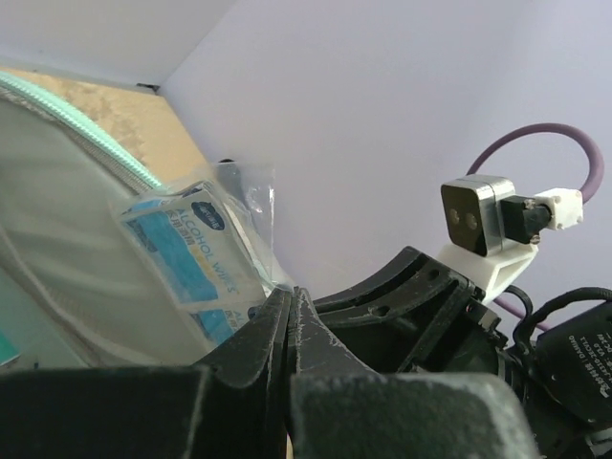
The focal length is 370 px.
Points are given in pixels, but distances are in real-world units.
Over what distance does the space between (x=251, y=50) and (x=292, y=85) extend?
0.113 m

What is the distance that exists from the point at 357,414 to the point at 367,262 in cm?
72.4

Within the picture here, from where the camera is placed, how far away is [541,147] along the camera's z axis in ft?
1.961

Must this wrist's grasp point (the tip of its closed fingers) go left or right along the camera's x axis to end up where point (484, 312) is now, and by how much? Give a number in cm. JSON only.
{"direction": "right", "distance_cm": 9.1}

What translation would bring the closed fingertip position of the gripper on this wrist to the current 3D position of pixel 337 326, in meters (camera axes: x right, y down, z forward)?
(0.021, 0.024, 0.042)

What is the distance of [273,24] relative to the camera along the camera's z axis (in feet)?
2.353

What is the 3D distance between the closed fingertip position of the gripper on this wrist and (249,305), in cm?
1.9

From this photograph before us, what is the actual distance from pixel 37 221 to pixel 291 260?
0.632m

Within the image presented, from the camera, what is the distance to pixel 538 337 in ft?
0.722

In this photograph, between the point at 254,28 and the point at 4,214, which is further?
the point at 254,28

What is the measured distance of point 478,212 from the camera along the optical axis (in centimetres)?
20.1

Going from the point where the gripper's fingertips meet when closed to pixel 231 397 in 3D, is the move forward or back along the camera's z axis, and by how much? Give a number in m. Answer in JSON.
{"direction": "back", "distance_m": 0.107}

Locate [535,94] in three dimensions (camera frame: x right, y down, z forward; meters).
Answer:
(0.355, -0.221, 0.588)

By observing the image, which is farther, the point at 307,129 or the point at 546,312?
the point at 307,129

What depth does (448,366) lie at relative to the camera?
18.6 cm

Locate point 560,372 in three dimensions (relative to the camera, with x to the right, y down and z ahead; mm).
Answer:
(136, 76, 201)

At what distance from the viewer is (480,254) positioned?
0.211 meters

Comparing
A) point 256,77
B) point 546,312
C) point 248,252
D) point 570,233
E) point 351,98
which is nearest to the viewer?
point 248,252

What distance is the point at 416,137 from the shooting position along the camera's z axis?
669 millimetres

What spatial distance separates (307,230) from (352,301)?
56.4 centimetres

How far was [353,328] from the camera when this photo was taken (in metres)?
0.191

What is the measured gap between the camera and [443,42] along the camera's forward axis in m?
0.622

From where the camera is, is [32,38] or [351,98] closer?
[32,38]

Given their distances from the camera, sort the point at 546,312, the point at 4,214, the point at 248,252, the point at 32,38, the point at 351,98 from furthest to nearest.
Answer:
1. the point at 351,98
2. the point at 32,38
3. the point at 546,312
4. the point at 4,214
5. the point at 248,252

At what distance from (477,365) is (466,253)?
0.206 ft

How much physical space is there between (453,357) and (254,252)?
11.7 centimetres

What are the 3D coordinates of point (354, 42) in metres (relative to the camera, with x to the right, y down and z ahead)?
(0.077, -0.346, 0.675)
